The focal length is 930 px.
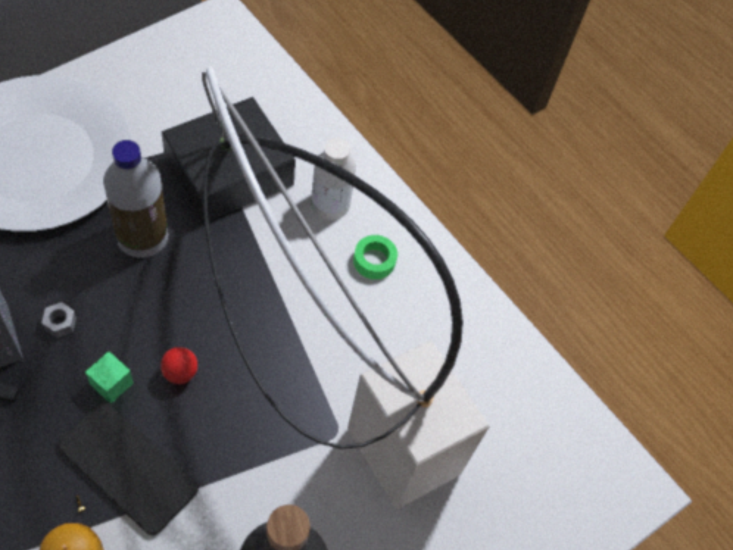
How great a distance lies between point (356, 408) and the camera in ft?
3.076

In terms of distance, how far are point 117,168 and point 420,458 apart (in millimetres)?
441

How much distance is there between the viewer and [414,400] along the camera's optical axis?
0.873 m

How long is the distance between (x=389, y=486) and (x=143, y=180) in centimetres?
41.5

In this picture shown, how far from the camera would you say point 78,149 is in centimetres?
115.2

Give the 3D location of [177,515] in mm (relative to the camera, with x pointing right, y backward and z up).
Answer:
(-195, -935, -248)

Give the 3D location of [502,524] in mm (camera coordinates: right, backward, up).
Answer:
(141, -969, -260)

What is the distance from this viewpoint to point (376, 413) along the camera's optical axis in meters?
0.888

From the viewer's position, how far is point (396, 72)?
7.572ft

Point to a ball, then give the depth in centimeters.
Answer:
[178,365], 97.9 centimeters

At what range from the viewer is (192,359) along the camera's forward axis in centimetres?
98.9

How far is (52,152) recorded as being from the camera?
1.146 m

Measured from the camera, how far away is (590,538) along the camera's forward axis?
3.186 feet
